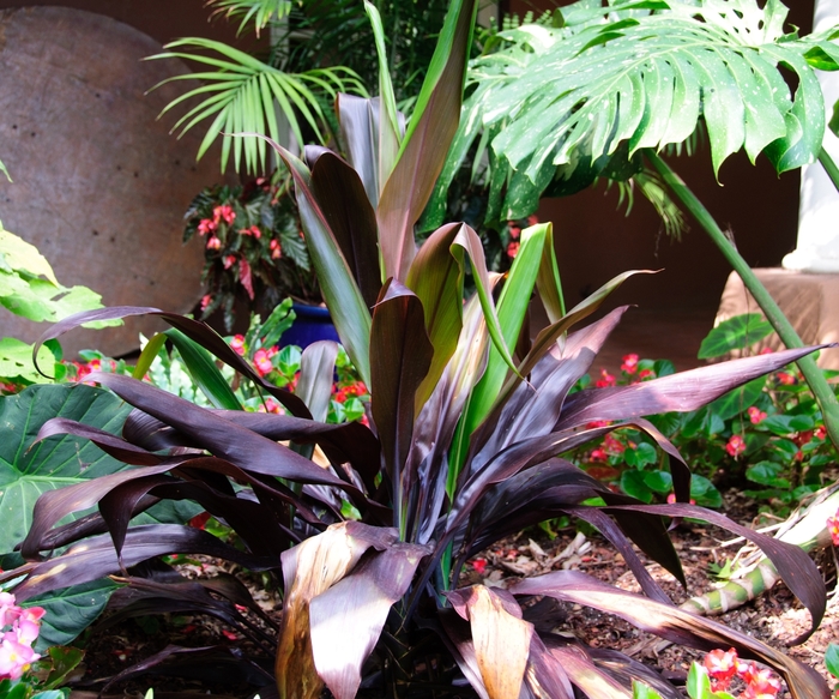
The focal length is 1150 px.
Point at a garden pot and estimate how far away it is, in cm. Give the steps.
Location: (309, 326)
Edge pixels: (283, 335), (331, 319)
Size in the image = √((331 − 283)² + (335 − 319)²) = 51 px
Physical size ≈ 15.6 cm
Distance = focal length × physical size / size in the image = 1150 × 15.6 / 51 = 351.8 cm
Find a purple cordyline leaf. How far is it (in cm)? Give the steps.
Location: (221, 434)
Edge pixels: (91, 374), (362, 501)
Size in the image = √((362 − 91)² + (501 − 374)²) = 299 px
Physical size ≈ 34.9 cm
Distance = focal length × physical size / size in the image = 1150 × 34.9 / 299 = 134.2 cm
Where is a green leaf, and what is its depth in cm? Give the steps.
Location: (332, 269)
Edge pixels: (270, 139), (368, 384)
Size in the image = √((368 − 270)² + (384 − 139)²) = 264 px
Physical size ≈ 34.5 cm
Distance = focal length × physical size / size in the image = 1150 × 34.5 / 264 = 150.3 cm
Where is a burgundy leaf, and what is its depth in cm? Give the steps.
Location: (674, 390)
Edge pixels: (556, 423), (827, 347)
Size in the image = √((827 − 556)² + (423 − 347)²) = 281 px
Physical size ≈ 35.2 cm
Distance = focal length × physical size / size in the image = 1150 × 35.2 / 281 = 144.1 cm
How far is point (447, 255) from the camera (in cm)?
134.0
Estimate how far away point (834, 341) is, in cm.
255.7
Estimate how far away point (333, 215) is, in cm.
150.1
